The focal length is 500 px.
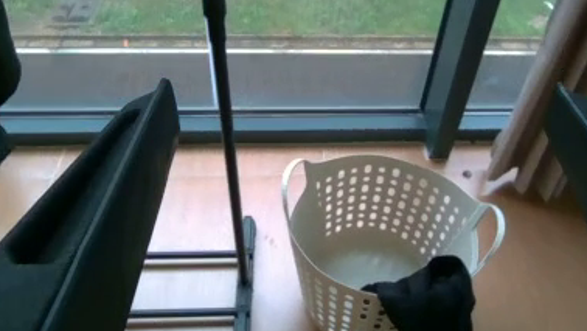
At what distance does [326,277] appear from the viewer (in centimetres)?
97.5

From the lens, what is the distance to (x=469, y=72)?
133.8 centimetres

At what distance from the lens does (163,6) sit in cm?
132.3

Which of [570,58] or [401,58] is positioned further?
[401,58]

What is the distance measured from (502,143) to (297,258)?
75.8 cm

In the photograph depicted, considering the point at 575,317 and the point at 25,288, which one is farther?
the point at 575,317

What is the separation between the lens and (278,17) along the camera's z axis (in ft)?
4.462

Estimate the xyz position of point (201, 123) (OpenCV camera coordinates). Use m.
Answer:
(-0.278, -0.130, 1.544)

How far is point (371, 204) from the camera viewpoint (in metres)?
1.288

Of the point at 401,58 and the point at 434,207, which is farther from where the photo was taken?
the point at 401,58

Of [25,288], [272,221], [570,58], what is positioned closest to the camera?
[25,288]

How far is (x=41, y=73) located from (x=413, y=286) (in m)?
1.215

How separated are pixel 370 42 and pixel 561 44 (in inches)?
20.67

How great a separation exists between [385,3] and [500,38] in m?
0.366

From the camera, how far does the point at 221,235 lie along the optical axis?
138.5 cm

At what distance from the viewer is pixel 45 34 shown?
1.396 meters

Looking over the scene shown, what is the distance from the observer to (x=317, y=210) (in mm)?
1213

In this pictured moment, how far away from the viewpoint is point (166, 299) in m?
1.278

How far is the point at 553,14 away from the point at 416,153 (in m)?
0.593

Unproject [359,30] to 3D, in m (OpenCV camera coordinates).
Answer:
(0.193, -0.391, 1.414)

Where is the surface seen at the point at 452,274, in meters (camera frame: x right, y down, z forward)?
(0.318, 0.215, 0.989)

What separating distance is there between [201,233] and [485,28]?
36.32 inches

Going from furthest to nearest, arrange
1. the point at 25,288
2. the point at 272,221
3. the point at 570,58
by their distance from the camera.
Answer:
the point at 272,221, the point at 570,58, the point at 25,288
